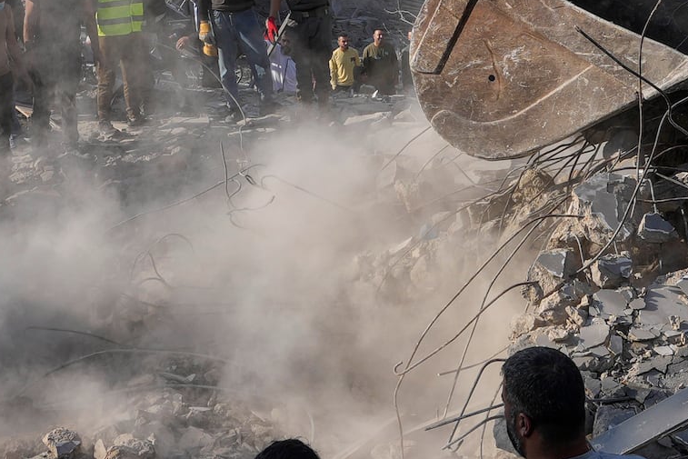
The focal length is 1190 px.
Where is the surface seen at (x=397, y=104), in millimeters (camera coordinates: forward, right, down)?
(11353, 499, -1178)

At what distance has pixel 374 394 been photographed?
683 centimetres

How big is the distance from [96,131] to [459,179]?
3.82m

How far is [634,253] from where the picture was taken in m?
6.18

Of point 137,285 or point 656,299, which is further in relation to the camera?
point 137,285

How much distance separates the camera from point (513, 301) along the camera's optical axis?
6.39m

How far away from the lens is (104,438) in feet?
20.4

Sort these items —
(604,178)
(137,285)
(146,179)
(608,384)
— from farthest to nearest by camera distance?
(146,179) > (137,285) > (604,178) > (608,384)

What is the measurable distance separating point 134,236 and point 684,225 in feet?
13.3

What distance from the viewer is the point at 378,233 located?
797 centimetres

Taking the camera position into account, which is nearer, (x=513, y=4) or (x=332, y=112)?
(x=513, y=4)

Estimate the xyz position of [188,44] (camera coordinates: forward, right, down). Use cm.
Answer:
(1218, -159, -189)

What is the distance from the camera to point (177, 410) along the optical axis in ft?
21.8

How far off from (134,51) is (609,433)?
22.0 feet

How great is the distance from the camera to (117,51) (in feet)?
34.0

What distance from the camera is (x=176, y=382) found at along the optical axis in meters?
7.11

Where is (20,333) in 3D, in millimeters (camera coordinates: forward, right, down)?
(7787, -2156, 689)

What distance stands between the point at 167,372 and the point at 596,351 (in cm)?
285

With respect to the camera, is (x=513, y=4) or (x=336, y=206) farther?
(x=336, y=206)

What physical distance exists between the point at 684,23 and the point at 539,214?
137 centimetres

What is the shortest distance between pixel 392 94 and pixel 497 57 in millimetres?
7072

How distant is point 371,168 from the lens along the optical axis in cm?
888

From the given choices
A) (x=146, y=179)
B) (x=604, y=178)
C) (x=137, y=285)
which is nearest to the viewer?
(x=604, y=178)
